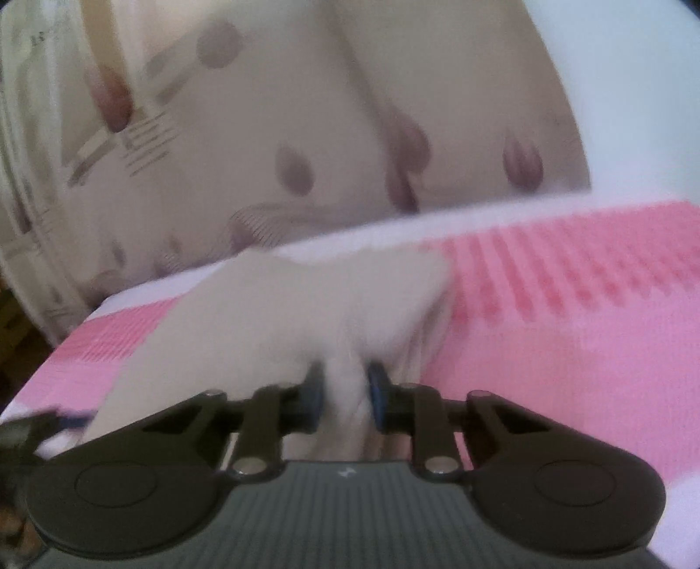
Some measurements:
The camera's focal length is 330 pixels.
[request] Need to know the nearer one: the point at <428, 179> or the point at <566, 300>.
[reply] the point at <566, 300>
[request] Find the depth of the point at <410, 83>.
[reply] around 299 mm
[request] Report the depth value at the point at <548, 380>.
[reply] around 147 mm
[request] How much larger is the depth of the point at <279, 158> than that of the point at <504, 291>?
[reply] around 201 mm
